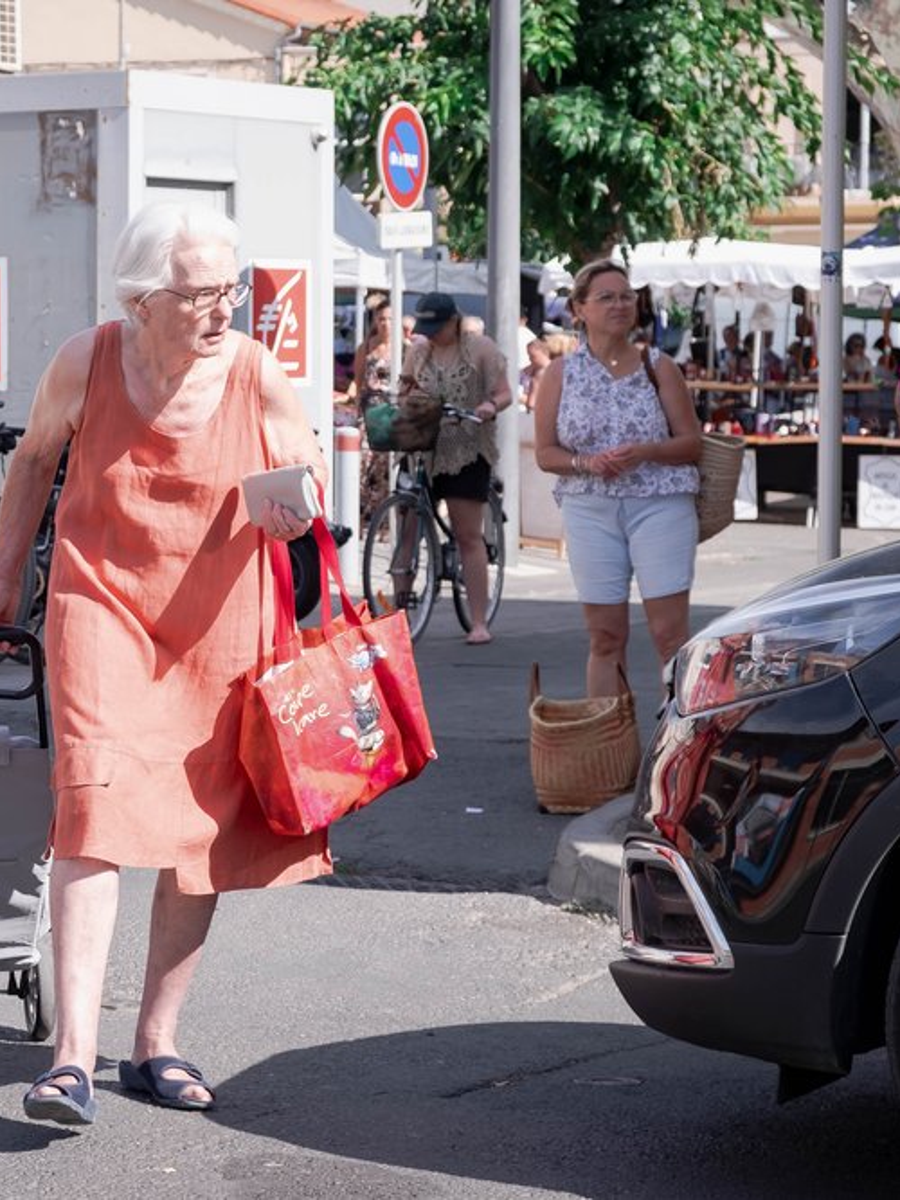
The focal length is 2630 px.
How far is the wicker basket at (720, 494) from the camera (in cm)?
867.2
